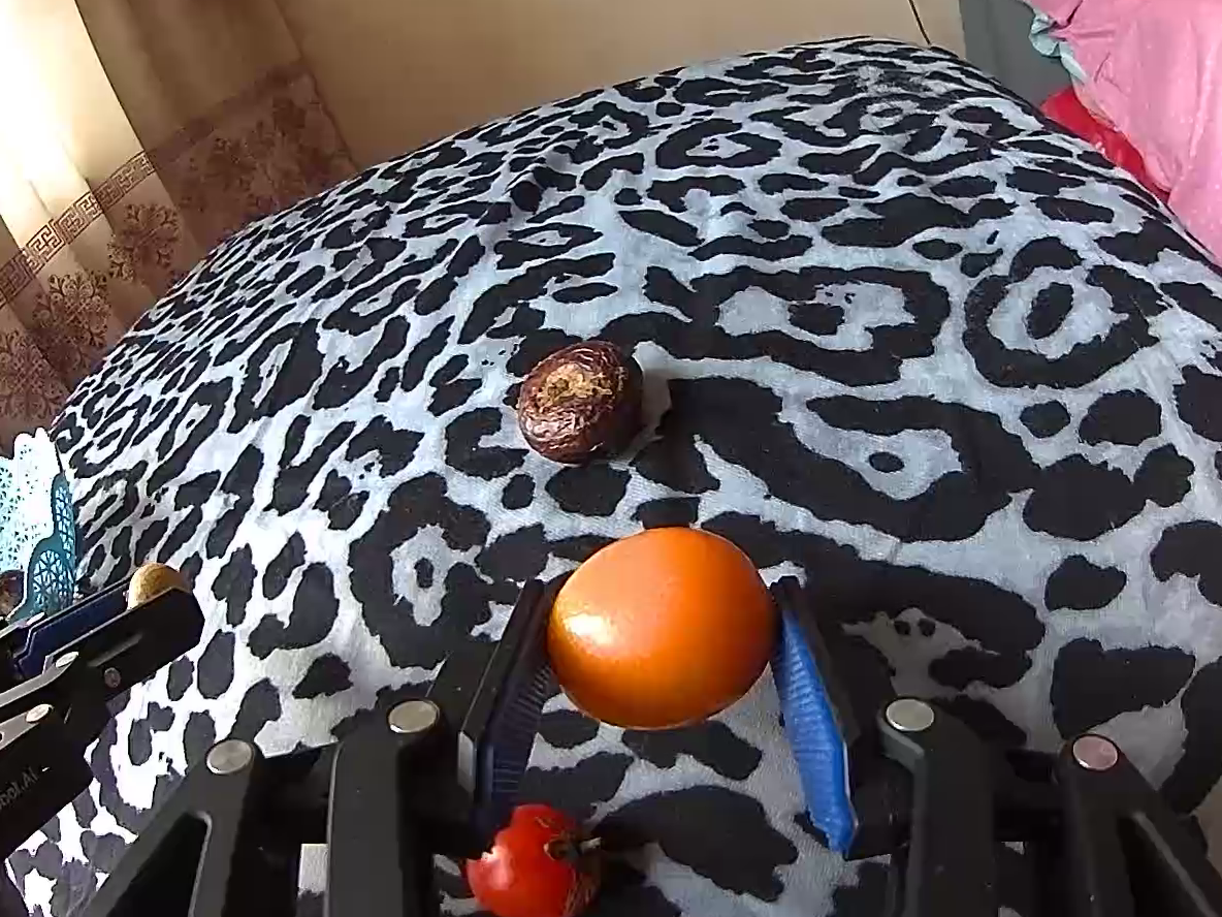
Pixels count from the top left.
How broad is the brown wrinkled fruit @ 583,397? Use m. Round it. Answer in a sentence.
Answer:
The brown wrinkled fruit @ 583,397 has a width of 0.04 metres.
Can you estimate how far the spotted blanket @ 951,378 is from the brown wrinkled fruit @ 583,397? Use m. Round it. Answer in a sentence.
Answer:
The Euclidean distance from the brown wrinkled fruit @ 583,397 to the spotted blanket @ 951,378 measures 0.11 metres.
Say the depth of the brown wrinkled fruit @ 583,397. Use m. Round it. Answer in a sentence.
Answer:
The photo places the brown wrinkled fruit @ 583,397 at a depth of 0.18 metres.
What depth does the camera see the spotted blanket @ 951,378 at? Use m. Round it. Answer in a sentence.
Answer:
The camera is separated from the spotted blanket @ 951,378 by 0.18 metres.
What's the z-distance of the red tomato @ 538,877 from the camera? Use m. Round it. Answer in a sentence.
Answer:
As far as I can tell, the red tomato @ 538,877 is 0.10 metres from the camera.
